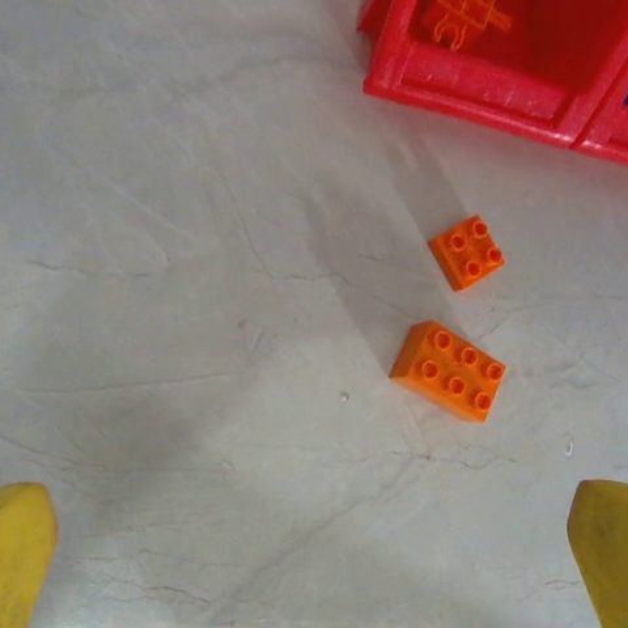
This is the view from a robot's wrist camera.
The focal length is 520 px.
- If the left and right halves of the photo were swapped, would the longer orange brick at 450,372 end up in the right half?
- No.
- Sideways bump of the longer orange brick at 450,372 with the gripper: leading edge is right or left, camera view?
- Right.
